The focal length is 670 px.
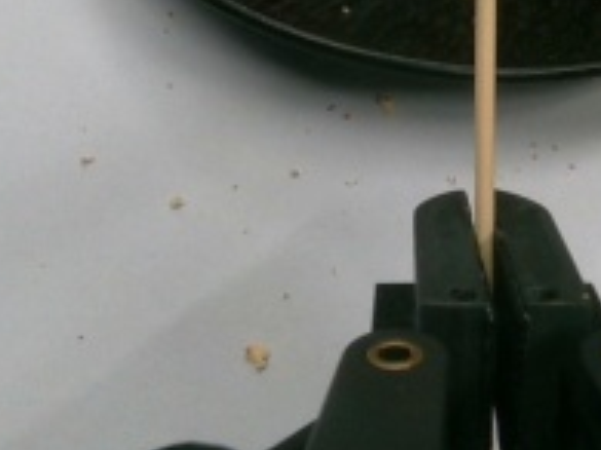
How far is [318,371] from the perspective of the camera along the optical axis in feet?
0.44

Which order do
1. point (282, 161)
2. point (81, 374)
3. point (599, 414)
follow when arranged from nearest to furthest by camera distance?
1. point (599, 414)
2. point (81, 374)
3. point (282, 161)

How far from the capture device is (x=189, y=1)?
0.620ft

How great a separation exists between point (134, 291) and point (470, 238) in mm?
80

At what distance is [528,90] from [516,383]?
0.12 metres

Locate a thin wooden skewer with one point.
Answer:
(485, 23)

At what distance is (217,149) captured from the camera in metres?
0.16

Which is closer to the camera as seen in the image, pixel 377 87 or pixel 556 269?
pixel 556 269

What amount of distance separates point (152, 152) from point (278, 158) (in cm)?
2.9

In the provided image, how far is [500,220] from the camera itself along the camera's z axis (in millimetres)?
90

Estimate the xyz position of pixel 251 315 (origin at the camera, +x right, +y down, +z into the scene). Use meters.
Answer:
(-0.009, 0.018, 0.140)

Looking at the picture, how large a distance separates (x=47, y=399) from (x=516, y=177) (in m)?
0.11

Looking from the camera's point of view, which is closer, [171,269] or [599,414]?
[599,414]

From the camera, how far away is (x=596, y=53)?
0.486 feet

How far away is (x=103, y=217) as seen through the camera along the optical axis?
15.3 centimetres

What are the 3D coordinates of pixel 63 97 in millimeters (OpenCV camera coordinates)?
(-56, -31, 171)

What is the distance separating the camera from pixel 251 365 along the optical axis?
135mm

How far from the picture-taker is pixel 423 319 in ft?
0.25
